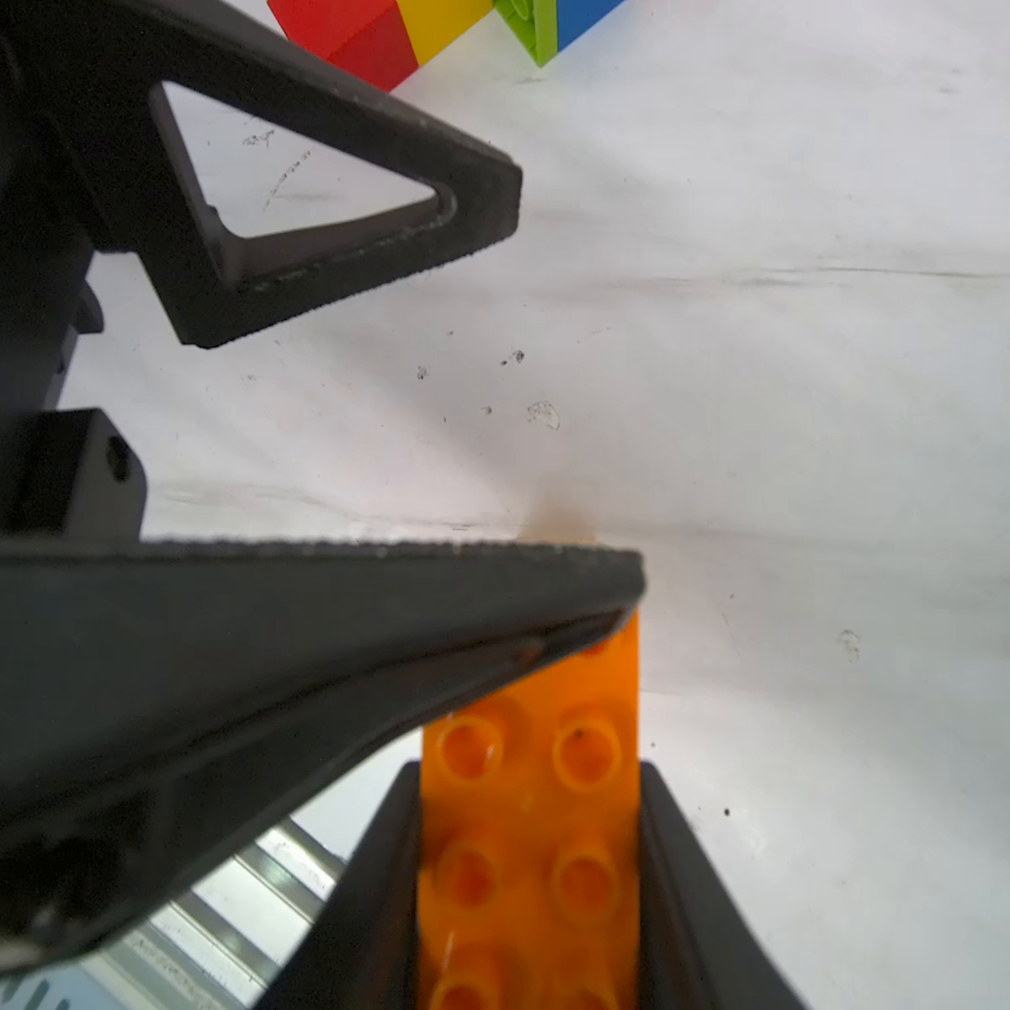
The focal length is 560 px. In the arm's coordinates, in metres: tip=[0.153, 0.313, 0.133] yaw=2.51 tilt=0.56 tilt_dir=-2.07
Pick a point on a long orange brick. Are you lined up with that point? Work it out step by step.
Long orange brick: pixel (529, 839)
Going straight down, the gripper lands at: (530, 806)
Gap right in the image ≈ 0.001 m
Gap up in the image ≈ 0.004 m
Image right, in the arm's axes = (cos(yaw), sin(yaw)) = (cos(2.51), sin(2.51)) = (-0.807, 0.590)
Image up, in the arm's axes = (-sin(yaw), cos(yaw)) = (-0.590, -0.807)
Move = gap right × image right + gap up × image up = 0.001 × (-0.807, 0.590) + 0.004 × (-0.590, -0.807) = (-0.003, -0.003) m
Target = tip + move = (0.153, 0.313) + (-0.003, -0.003) = (0.150, 0.310) m
Length of the move = √((-0.003)² + (-0.003)²) = 0.004 m
Lined up (within 0.02 m)? 0.004 < 0.02, so yes
